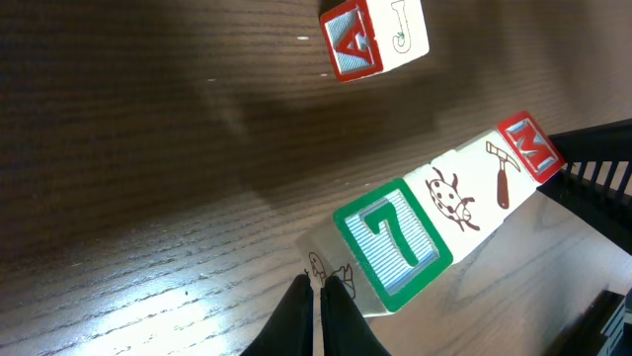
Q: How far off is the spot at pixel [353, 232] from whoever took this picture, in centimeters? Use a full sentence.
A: From the lens, the spot at pixel [353, 232] is about 8.8 cm away.
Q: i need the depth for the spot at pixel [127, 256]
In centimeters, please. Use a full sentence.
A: Relative to the camera, the spot at pixel [127, 256] sits at a depth of 10.7 cm.
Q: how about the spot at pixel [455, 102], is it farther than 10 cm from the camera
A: Yep.
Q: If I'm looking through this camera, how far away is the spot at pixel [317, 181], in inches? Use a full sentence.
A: In this image, the depth of the spot at pixel [317, 181] is roughly 5.9 in.
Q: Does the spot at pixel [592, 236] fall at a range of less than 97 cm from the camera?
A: Yep.
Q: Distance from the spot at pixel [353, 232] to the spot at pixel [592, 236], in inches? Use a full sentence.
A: The spot at pixel [592, 236] and the spot at pixel [353, 232] sit about 18.4 in from each other.
